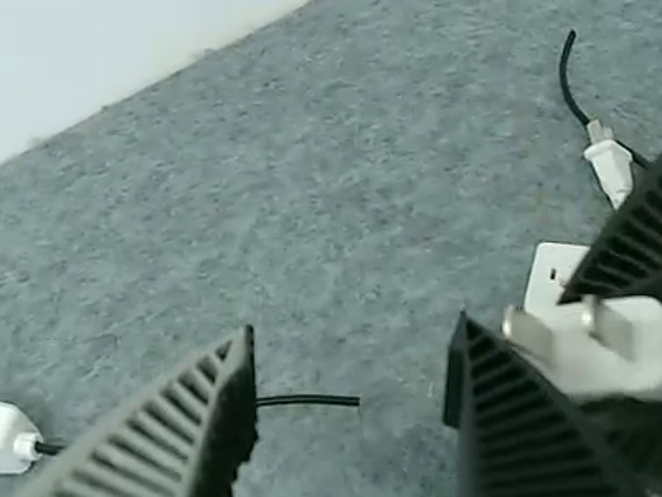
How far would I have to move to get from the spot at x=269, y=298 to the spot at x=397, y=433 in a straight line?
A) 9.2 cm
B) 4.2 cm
A
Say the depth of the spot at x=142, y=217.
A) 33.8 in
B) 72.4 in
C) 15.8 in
C
